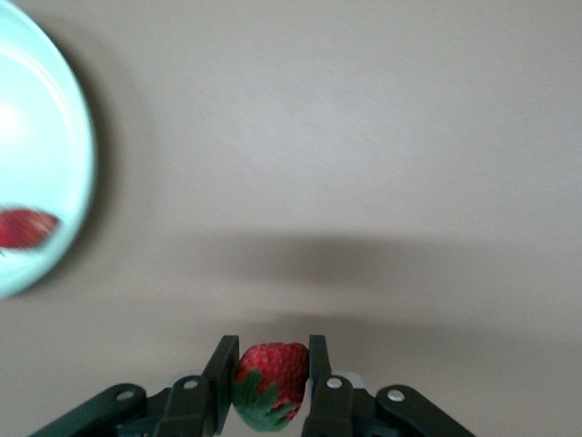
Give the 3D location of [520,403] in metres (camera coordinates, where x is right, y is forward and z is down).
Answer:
(0.147, 0.227, 0.118)

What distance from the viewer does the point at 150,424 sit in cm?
10.4

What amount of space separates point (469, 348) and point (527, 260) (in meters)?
0.07

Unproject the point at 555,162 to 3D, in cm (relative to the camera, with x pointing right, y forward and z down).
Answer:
(15.8, 21.1, -3.6)

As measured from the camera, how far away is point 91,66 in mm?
230

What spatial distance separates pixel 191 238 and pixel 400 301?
14.3 centimetres

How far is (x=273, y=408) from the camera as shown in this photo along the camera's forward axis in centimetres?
13.5

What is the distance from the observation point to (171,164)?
0.760 feet

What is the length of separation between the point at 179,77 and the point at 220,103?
3.1 centimetres

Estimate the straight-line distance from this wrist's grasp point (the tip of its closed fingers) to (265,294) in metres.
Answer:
0.07

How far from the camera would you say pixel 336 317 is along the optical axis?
9.13 inches

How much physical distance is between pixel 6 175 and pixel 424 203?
27.8 centimetres

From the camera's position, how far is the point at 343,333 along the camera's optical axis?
0.763 feet

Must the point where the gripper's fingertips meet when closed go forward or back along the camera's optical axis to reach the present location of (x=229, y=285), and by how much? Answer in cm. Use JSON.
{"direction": "forward", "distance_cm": 7.2}

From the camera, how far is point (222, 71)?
0.22 metres

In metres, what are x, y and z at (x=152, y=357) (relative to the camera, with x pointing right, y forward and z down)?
(-0.099, 0.246, 0.095)

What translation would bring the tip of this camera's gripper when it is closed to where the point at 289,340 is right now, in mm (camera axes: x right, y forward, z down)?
(8, 72, 17)

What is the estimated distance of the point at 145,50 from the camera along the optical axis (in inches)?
8.89

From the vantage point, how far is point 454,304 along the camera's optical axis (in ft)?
0.74

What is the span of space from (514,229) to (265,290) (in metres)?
0.16

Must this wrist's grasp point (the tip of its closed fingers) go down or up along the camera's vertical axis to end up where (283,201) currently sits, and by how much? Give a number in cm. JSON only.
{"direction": "up", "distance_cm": 7.6}

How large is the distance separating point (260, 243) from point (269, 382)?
0.11 meters
